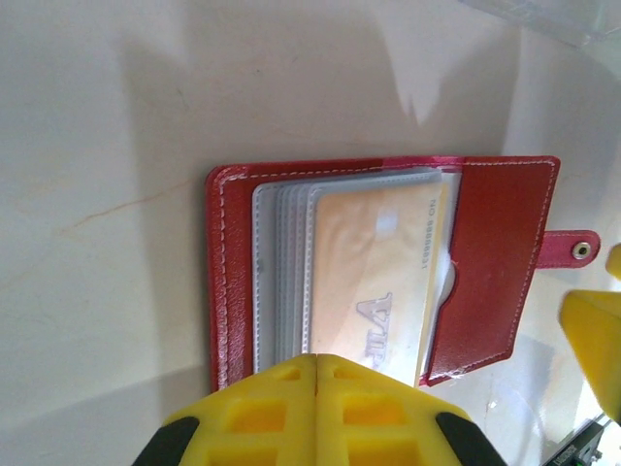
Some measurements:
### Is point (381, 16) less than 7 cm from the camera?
no

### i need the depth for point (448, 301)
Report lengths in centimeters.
15.7 cm

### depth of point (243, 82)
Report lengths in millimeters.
93 mm

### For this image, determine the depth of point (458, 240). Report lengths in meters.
0.147 m

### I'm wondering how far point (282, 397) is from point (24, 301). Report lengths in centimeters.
5.8 cm

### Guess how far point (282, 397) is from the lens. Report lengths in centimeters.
7.1 cm

